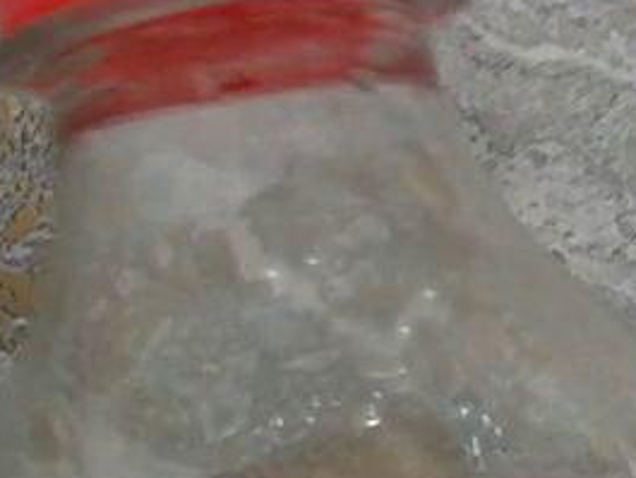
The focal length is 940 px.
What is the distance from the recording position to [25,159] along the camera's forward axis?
0.322ft

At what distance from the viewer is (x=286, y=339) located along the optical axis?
6.8 cm

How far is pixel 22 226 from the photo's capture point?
0.322 feet

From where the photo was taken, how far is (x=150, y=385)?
0.068m

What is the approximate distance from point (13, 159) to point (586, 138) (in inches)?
2.31

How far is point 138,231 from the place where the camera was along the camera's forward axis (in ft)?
0.246

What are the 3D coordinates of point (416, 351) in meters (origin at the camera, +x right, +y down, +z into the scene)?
(0.007, 0.008, 0.068)

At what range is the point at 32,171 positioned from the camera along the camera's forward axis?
0.098m

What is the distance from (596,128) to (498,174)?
0.011 m

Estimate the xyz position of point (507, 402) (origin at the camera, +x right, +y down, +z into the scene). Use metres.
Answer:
(0.014, 0.012, 0.066)

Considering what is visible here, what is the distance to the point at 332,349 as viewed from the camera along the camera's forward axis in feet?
0.220

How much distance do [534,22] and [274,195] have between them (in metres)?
0.039

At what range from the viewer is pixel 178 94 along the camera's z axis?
0.236ft

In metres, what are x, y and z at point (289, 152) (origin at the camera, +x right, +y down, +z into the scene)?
(-0.002, -0.007, 0.073)

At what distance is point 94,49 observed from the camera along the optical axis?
70 mm
